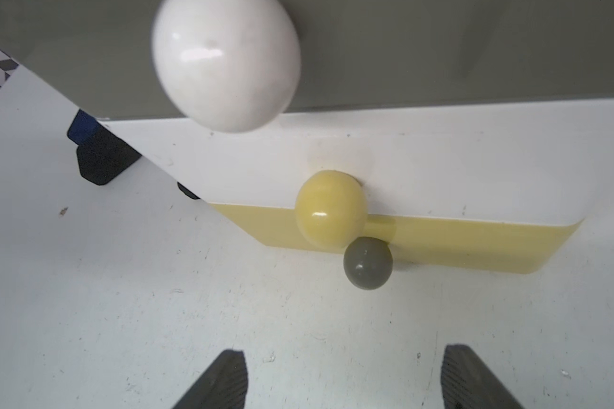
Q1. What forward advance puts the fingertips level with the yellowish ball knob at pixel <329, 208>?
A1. 1.5 in ahead.

